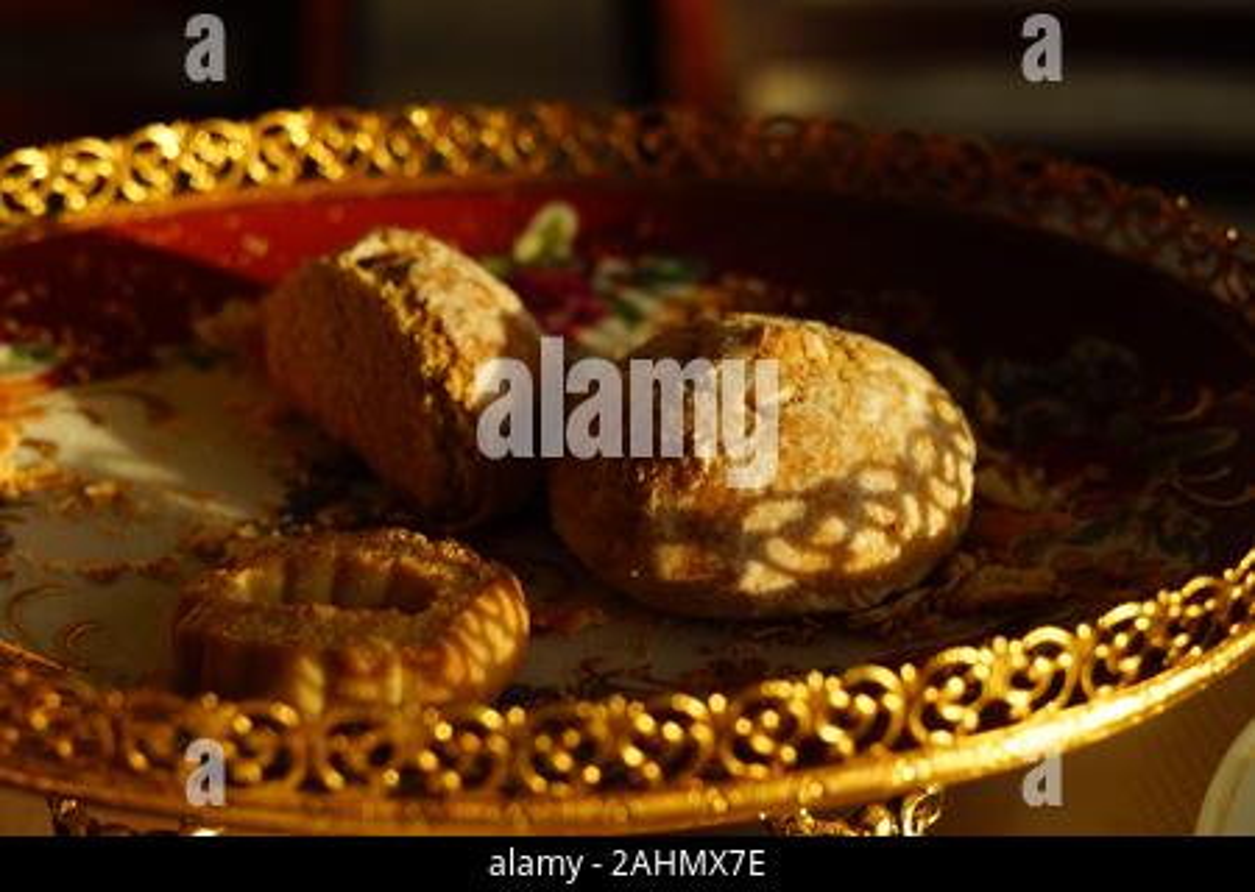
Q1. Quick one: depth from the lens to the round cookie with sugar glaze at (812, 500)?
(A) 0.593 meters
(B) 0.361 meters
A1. B

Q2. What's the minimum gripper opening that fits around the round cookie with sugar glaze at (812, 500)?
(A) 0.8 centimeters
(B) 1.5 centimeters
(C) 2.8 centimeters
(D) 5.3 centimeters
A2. D

